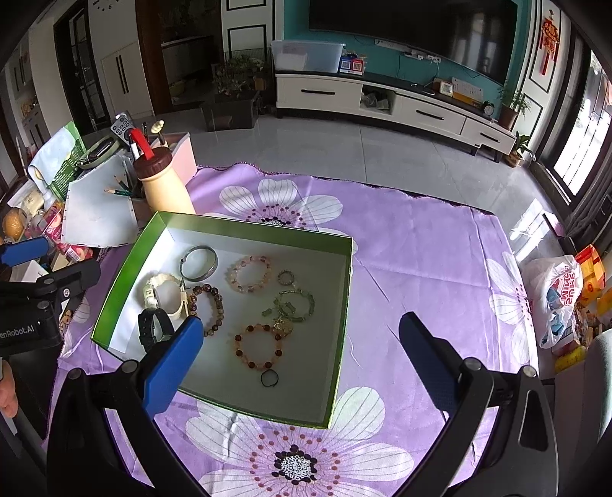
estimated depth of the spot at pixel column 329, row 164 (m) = 1.26
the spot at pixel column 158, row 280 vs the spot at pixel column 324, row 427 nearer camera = spot at pixel column 324, row 427
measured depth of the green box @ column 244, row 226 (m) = 0.28
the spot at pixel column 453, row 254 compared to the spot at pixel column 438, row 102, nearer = spot at pixel column 453, row 254
